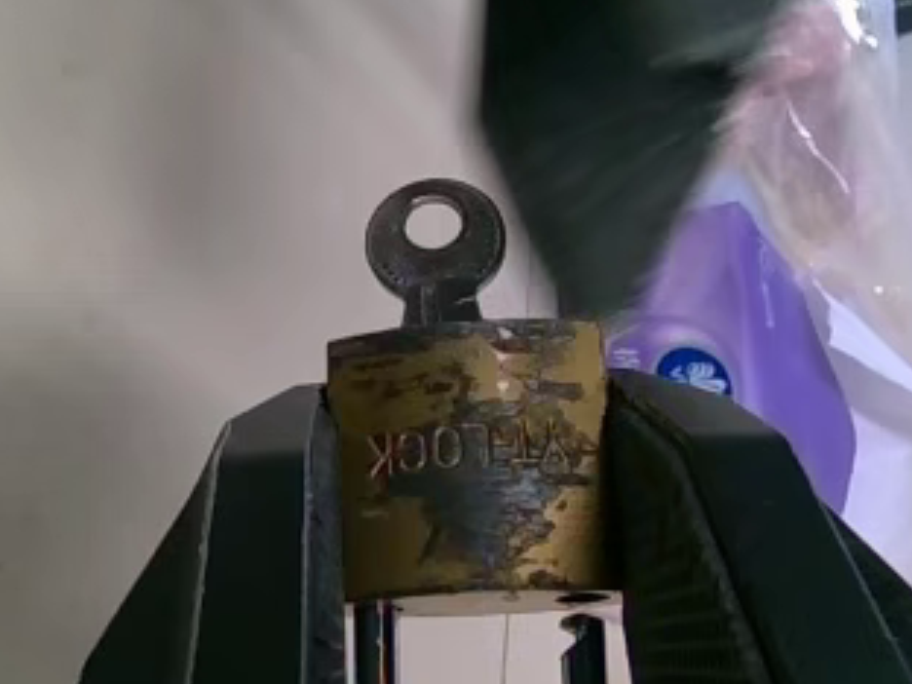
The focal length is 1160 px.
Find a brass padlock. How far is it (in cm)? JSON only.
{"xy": [469, 416], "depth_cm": 9.1}
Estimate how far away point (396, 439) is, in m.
0.09
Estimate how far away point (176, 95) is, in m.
0.21
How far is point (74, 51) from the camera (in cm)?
19.1
